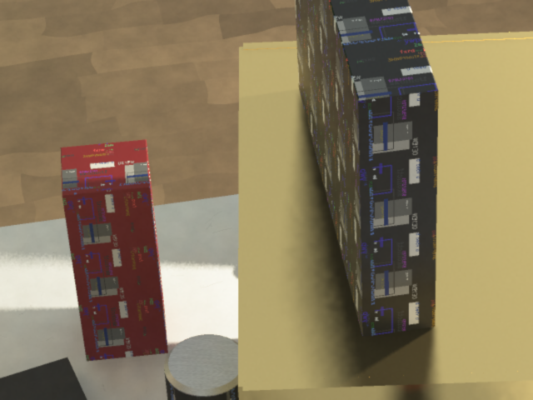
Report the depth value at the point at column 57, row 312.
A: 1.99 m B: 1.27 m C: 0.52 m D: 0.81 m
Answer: A
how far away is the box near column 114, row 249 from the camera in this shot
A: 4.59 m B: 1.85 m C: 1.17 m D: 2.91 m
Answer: B
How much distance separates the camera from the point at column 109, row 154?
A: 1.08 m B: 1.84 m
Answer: B
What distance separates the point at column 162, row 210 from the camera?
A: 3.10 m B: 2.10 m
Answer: B
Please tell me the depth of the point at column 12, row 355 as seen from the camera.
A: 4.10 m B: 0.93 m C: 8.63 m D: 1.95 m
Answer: D
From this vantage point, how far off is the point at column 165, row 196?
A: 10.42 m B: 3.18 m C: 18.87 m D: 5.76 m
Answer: B
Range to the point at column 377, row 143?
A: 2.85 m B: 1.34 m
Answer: B
